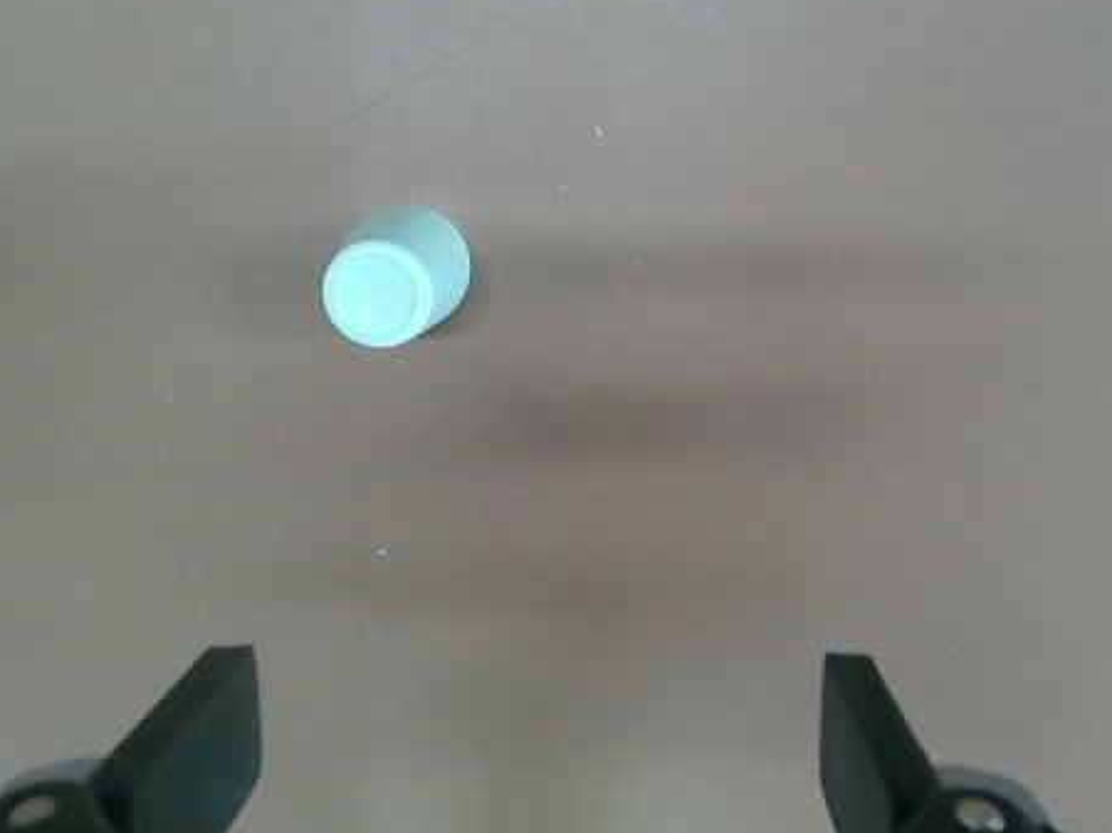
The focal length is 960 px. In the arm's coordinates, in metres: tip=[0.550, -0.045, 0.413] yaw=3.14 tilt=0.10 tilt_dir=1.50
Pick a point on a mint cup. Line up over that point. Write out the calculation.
Mint cup: pixel (394, 280)
Where the gripper would land: (593, 280)
Error right in the picture ≈ -0.098 m
Error up in the picture ≈ 0.016 m
Picture right, in the arm's axes = (cos(yaw), sin(yaw)) = (cos(3.14), sin(3.14)) = (-1.000, 0.002)
Picture up, in the arm's axes = (-sin(yaw), cos(yaw)) = (-0.002, -1.000)
Move = error right · picture right + error up · picture up = -0.098 · (-1.000, 0.002) + 0.016 · (-0.002, -1.000) = (0.098, -0.016) m
Target = tip + move = (0.550, -0.045) + (0.098, -0.016) = (0.648, -0.061) m
Distance to move = √(0.098² + (-0.016)²) = 0.099 m
Lined up already (within 0.02 m)? 0.099 ≥ 0.02, so no
